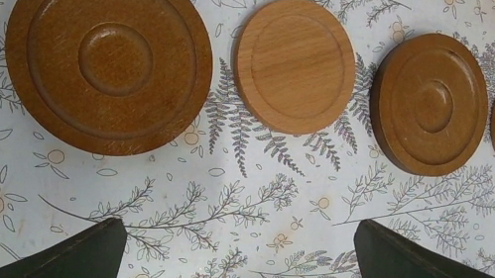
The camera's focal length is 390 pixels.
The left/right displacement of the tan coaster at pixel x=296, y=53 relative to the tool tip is four centimetres to the right.
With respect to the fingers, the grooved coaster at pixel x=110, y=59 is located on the left.
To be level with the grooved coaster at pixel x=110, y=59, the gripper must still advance eleven centimetres.
